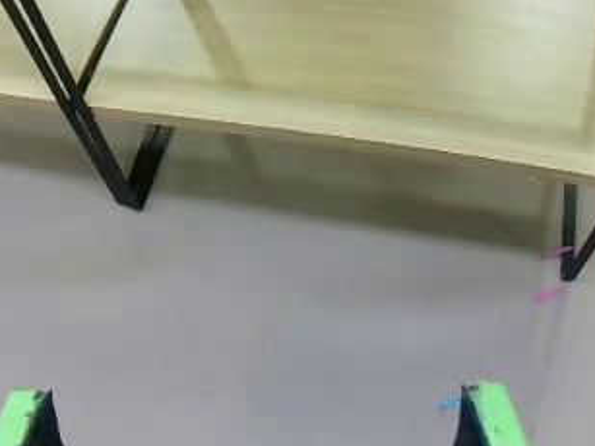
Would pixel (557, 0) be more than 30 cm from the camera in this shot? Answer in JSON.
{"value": true}

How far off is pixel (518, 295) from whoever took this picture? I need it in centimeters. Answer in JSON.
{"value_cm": 57}

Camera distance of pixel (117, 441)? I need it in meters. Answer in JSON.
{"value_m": 0.53}

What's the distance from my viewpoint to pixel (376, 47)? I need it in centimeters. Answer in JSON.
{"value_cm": 50}

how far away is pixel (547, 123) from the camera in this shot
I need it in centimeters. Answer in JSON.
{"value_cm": 46}

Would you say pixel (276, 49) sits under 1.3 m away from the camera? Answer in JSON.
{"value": true}

